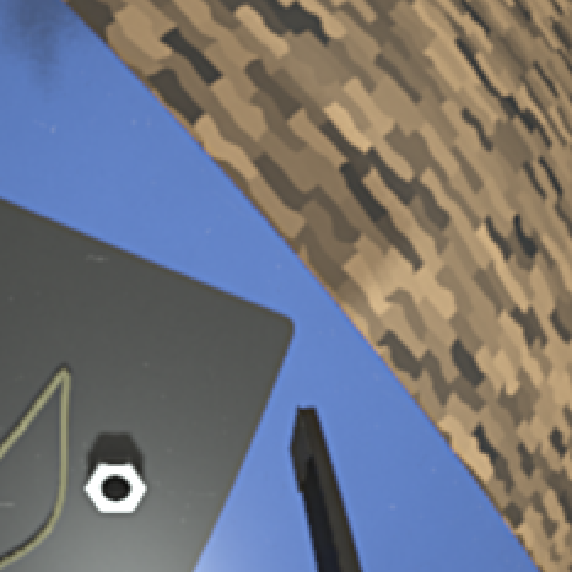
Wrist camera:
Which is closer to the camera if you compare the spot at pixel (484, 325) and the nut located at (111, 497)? the nut located at (111, 497)
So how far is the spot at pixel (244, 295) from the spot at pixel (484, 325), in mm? roughly 1404 mm
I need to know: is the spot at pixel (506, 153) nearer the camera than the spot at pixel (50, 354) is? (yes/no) no
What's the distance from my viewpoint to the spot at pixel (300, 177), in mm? roughly 1250 mm
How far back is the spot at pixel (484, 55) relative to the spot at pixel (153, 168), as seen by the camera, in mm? roughly 1307 mm
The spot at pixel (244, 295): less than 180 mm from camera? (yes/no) no
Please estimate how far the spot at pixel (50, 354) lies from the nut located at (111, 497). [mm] roughly 101 mm
